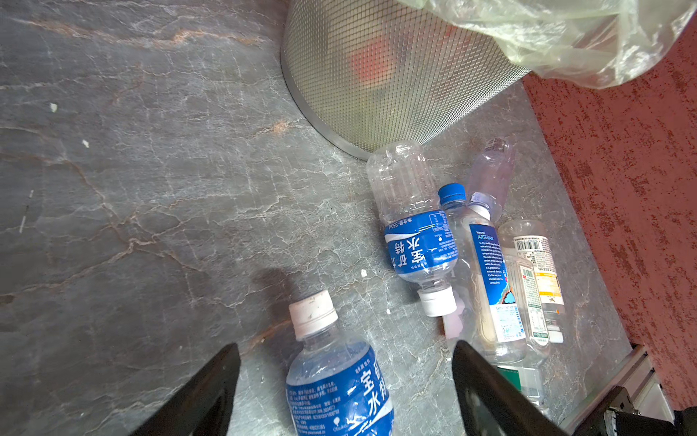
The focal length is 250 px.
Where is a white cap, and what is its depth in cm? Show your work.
Pixel: (313, 314)
Endpoints: (292, 322), (333, 305)
Size in pixels = √((333 − 292)² + (322 − 305)²) = 44 px
Actual size ≈ 2.9 cm
Distance = focal length × actual size / size in pixels = 250 × 2.9 / 44 = 16.5 cm
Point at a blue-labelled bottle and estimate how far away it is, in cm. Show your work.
Pixel: (419, 241)
Endpoints: (385, 240), (447, 219)
Size in pixels = √((447 − 385)² + (240 − 219)²) = 65 px
Actual size ≈ 6.0 cm
Distance = focal length × actual size / size in pixels = 250 × 6.0 / 65 = 23.1 cm
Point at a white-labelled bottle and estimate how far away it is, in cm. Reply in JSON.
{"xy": [499, 323], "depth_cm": 22.3}
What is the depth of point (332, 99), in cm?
23.6
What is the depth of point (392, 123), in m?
0.244
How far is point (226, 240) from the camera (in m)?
0.193
